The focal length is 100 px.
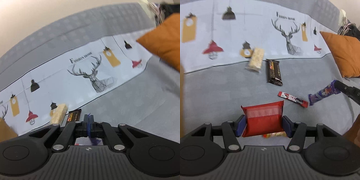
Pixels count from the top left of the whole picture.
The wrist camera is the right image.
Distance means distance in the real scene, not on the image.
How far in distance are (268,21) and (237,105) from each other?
1.334ft

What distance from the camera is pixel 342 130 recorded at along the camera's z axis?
1.098ft

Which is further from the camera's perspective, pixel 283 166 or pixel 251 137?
pixel 251 137

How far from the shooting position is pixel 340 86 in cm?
21.9

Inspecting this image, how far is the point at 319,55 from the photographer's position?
59.0 centimetres

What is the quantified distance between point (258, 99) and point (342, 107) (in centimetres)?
40.1

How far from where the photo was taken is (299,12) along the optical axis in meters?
0.48

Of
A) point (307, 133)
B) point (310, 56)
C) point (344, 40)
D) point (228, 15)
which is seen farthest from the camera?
point (344, 40)

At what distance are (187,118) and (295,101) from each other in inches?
12.78

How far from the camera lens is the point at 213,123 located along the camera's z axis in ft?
0.72

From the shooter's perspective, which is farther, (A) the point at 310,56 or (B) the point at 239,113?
(A) the point at 310,56

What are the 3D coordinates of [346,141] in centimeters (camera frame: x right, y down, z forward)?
(6.1, 3.9, 5.6)

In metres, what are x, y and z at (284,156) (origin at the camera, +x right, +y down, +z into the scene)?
(0.009, 0.040, 0.053)

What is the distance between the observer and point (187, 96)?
23.0cm

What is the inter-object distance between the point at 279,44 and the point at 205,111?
41.8 cm

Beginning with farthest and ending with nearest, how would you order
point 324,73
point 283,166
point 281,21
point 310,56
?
point 310,56 → point 324,73 → point 281,21 → point 283,166

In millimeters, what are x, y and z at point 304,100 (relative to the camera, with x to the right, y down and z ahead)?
(123, 36, 352)

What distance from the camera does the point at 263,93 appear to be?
1.037 feet

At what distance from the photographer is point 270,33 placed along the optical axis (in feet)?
1.42

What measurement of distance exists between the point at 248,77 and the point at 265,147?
0.958 feet

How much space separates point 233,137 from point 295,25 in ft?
2.01

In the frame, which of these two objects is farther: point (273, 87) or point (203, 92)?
point (273, 87)

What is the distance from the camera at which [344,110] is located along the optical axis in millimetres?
397
